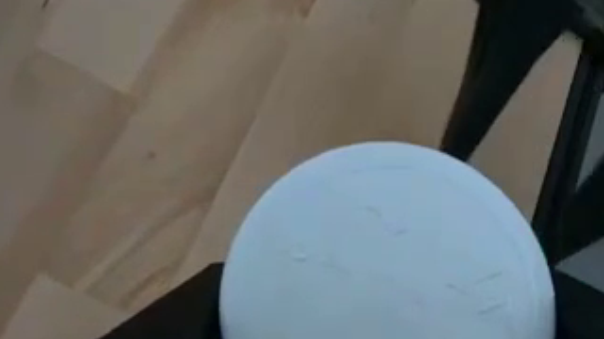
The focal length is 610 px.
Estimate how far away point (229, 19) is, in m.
0.279
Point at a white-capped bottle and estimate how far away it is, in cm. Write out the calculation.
Pixel: (387, 306)
Edge pixels: (219, 313), (553, 313)
Span in pixels = 553 - 219 = 334 px
Real span ~ 4.8 cm
Distance = focal length * real span / span in pixels = 610 * 4.8 / 334 = 8.8 cm
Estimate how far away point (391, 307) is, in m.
0.086
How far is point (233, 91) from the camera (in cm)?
27.2
